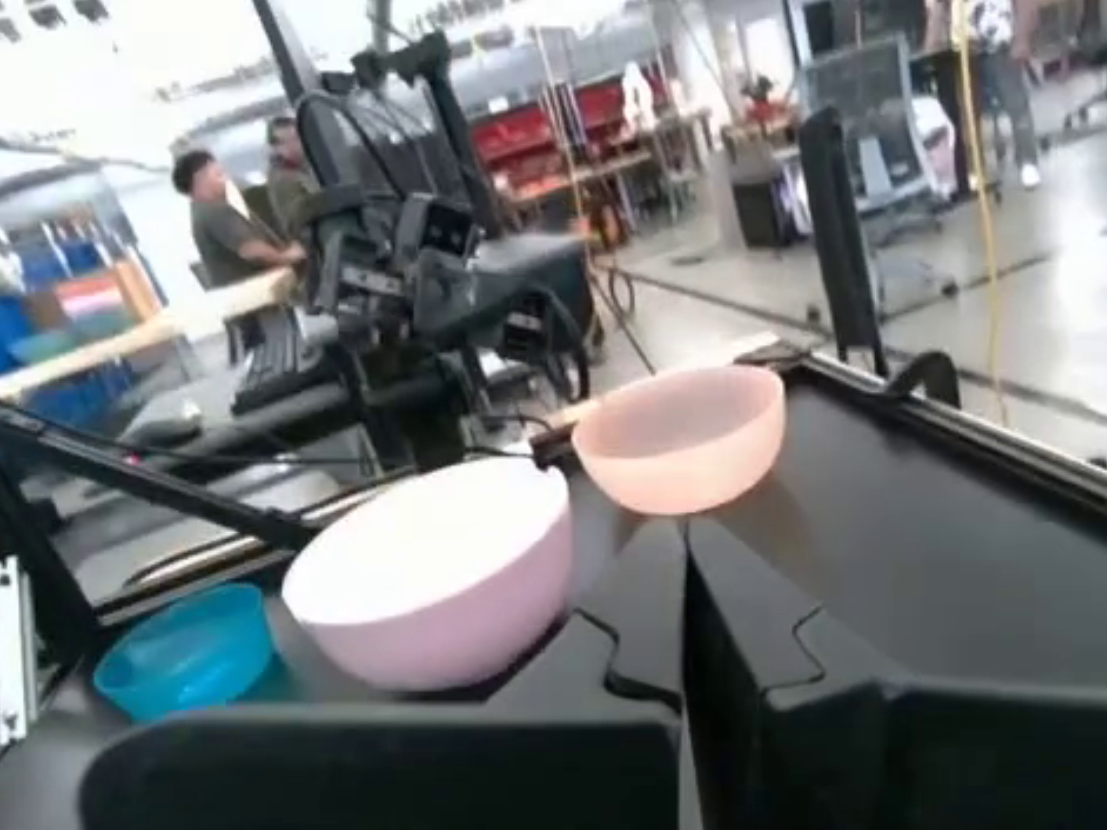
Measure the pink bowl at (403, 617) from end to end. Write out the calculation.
Physical size ≈ 15.5 cm
Opposite edges: (323, 650), (567, 508)
Size in pixels = √((567 − 323)² + (650 − 508)²) = 282 px
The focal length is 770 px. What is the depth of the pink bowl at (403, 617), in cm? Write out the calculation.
Distance = focal length × physical size ÷ size in pixels = 770 × 15.5 ÷ 282 = 42.3 cm
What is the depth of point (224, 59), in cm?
339.5
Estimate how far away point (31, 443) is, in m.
0.598
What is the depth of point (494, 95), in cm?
410.7
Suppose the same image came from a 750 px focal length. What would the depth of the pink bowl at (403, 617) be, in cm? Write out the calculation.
Distance = focal length × physical size ÷ size in pixels = 750 × 15.5 ÷ 282 = 41.2 cm
